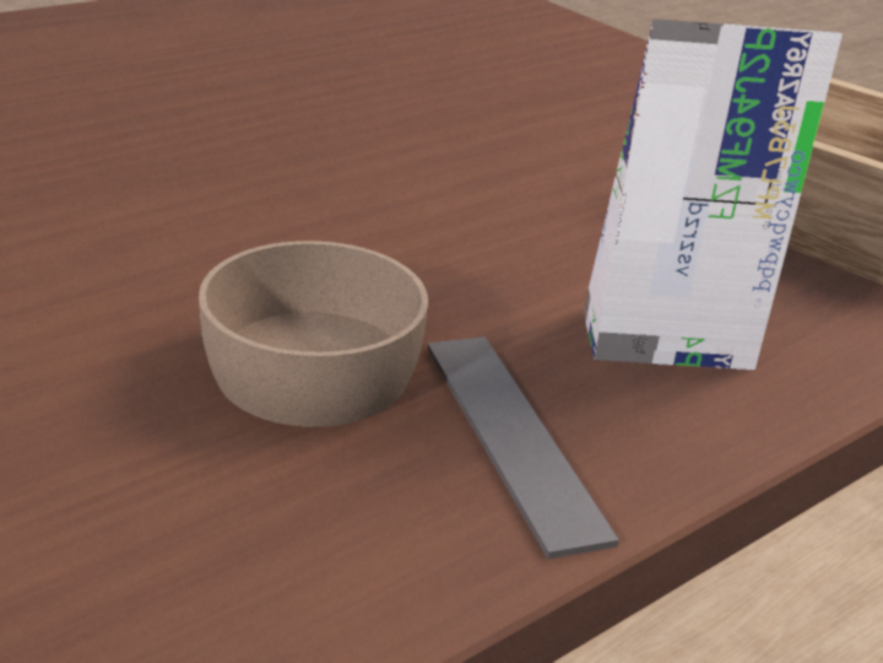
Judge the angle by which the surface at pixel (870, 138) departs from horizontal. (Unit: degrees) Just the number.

90

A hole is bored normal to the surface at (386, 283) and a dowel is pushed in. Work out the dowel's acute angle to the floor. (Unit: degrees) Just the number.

3

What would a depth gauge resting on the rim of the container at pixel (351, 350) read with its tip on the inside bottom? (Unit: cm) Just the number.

3.1

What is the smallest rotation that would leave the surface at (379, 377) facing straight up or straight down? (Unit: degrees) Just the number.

84

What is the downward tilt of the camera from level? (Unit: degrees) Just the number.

31

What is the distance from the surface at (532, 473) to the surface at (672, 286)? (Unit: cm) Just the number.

10.7

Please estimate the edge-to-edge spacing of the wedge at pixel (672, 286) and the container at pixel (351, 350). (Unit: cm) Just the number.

7.4

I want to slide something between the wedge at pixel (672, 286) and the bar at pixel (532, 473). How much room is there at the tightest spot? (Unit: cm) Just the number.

4.1

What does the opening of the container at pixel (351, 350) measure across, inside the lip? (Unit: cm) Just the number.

8.2

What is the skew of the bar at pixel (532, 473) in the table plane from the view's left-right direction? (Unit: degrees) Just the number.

72

